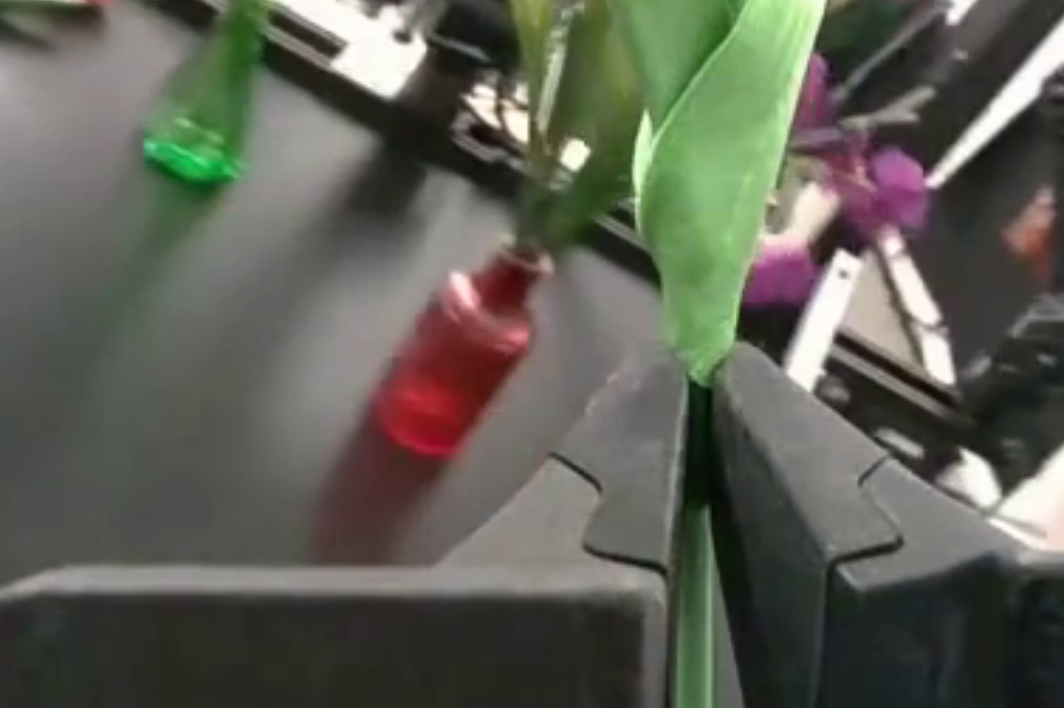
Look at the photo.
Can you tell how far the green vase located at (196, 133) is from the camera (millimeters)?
Along the camera's viewing axis, the green vase located at (196, 133) is 562 millimeters out.
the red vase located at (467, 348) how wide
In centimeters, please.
Side to side, the width of the red vase located at (467, 348) is about 5.7 centimeters.
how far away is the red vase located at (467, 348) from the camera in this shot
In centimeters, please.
The red vase located at (467, 348) is at a depth of 46.5 centimeters.
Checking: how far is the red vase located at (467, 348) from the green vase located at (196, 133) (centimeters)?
The direct distance between the red vase located at (467, 348) and the green vase located at (196, 133) works out to 23.9 centimeters.
